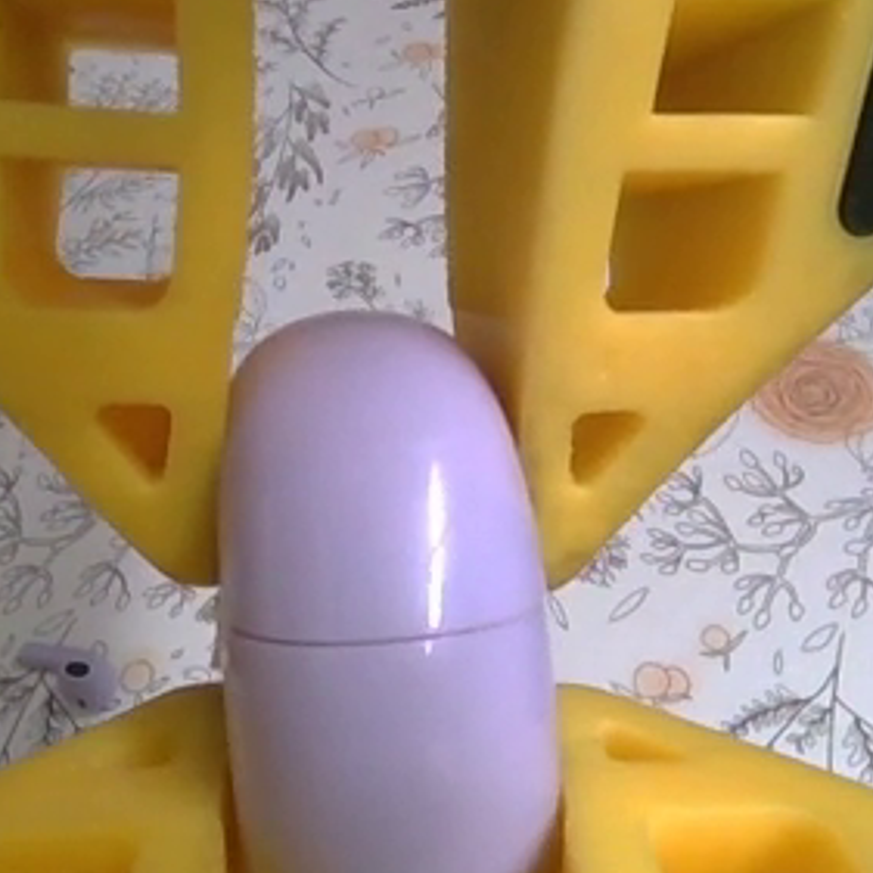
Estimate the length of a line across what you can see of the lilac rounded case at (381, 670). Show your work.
Physical size ~ 1.9 cm
Edges: (226, 682), (548, 658)
Size in pixels = sqrt((548 - 226)**2 + (682 - 658)**2) = 323 px
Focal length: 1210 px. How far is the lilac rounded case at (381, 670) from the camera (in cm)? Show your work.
Distance from the camera = focal length * physical size / size in pixels = 1210 * 1.9 / 323 = 7.1 cm
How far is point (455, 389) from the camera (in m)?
0.077
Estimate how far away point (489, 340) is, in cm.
8.7
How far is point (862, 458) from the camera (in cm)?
33.9
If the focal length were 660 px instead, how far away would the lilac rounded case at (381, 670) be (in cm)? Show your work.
Distance from the camera = focal length * physical size / size in pixels = 660 * 1.9 / 323 = 3.9 cm
